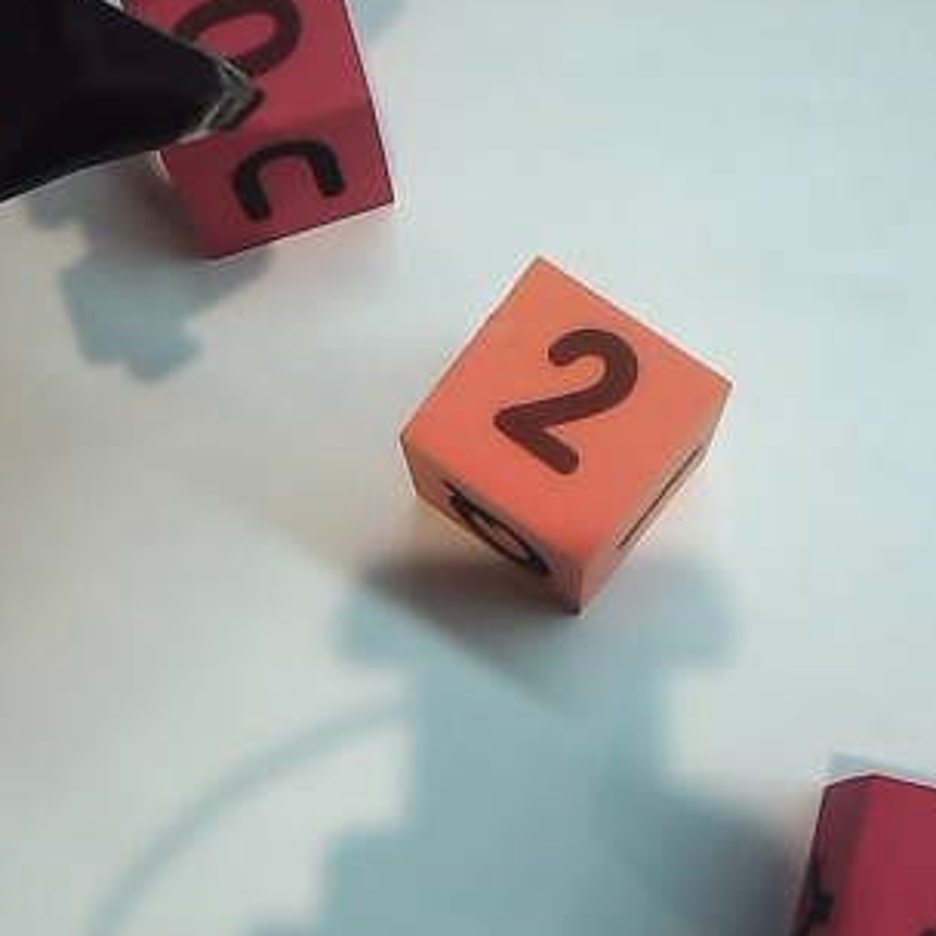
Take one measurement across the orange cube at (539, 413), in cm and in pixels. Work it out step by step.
Actual size: about 5.4 cm
Opposite edges: (459, 355), (663, 503)
Size in pixels = sqrt((663 - 459)^2 + (503 - 355)^2) = 252 px
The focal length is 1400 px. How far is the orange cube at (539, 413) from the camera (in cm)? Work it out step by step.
Depth = focal length * actual size / size in pixels = 1400 * 5.4 / 252 = 30.0 cm
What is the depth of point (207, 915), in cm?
34.0
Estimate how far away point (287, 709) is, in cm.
34.6
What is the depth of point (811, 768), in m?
0.33
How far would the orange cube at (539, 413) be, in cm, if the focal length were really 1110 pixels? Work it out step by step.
Depth = focal length * actual size / size in pixels = 1110 * 5.4 / 252 = 23.8 cm
